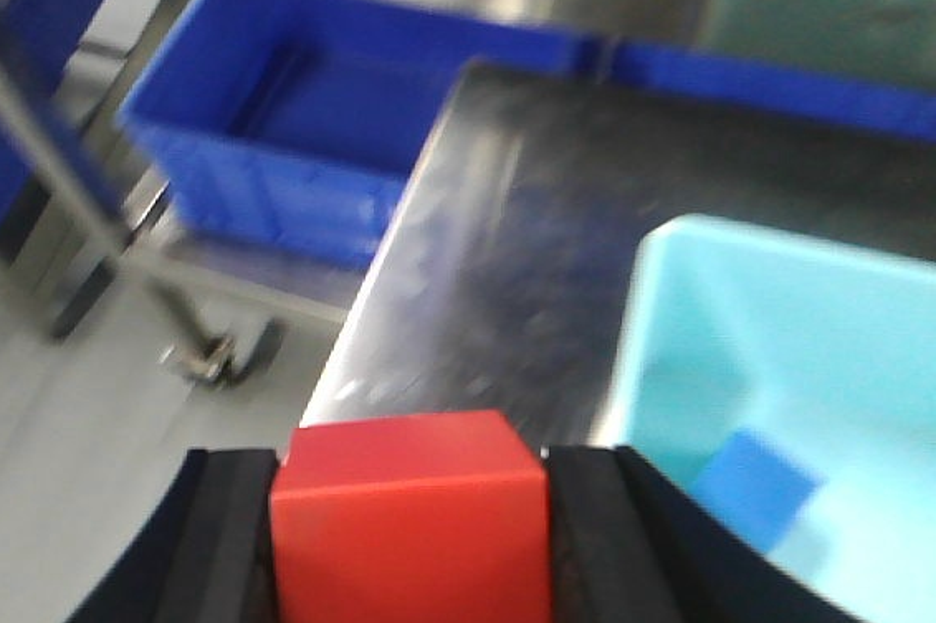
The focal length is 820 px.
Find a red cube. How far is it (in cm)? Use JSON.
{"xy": [412, 565], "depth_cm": 9.8}
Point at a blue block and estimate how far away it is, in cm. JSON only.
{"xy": [754, 481], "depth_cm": 32.2}
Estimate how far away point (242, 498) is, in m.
0.099
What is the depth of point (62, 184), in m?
0.824
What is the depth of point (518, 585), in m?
0.100
